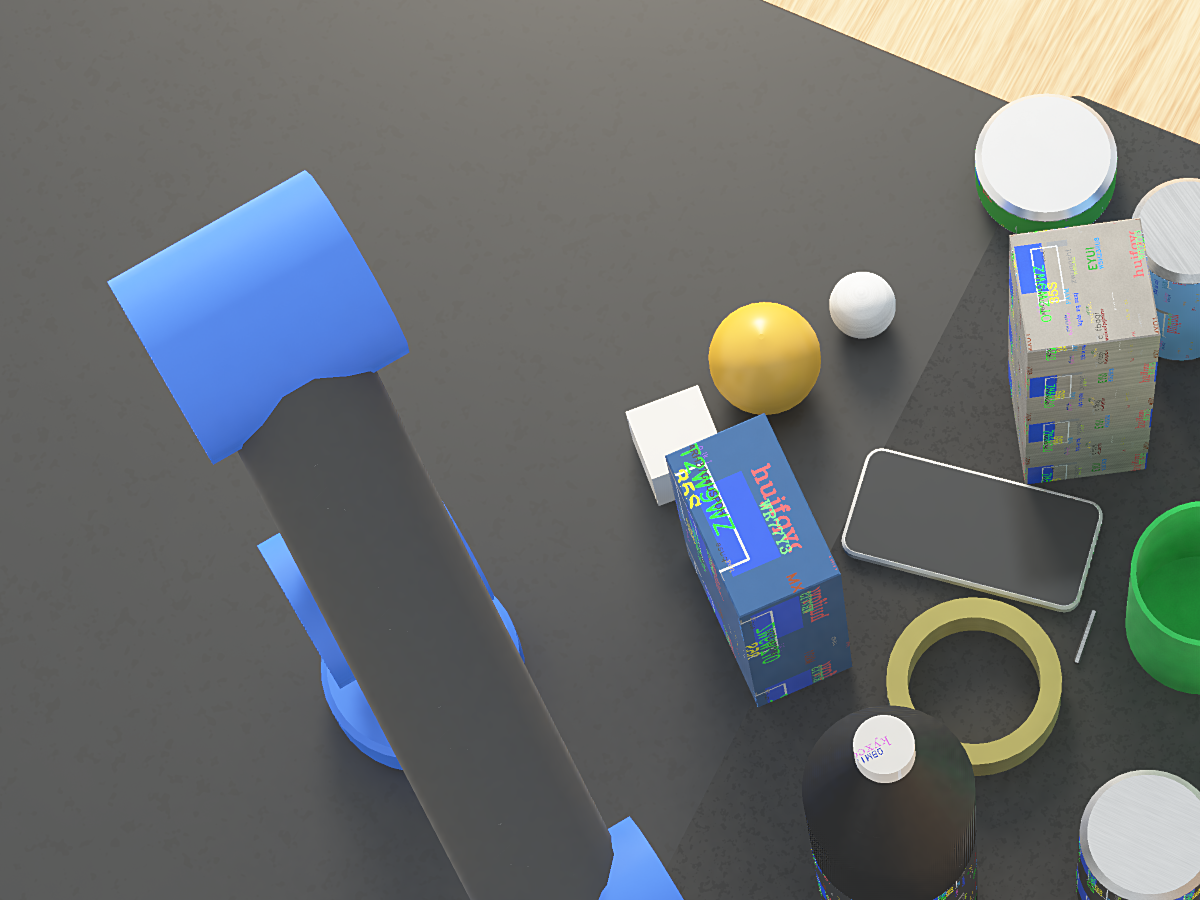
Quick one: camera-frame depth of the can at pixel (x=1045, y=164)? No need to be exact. Maybe 2.2 m.
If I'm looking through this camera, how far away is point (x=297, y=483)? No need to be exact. Around 1.5 m.
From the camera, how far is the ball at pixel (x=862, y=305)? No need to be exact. It's roughly 2.1 m from the lens.
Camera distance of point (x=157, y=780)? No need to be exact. About 2.1 m from the camera.
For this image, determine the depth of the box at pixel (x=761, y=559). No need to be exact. 1.9 m or so.
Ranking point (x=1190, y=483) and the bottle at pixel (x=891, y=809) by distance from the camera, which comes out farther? Farther: point (x=1190, y=483)
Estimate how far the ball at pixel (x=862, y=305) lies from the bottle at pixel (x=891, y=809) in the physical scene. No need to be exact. Around 0.4 m, point to point.
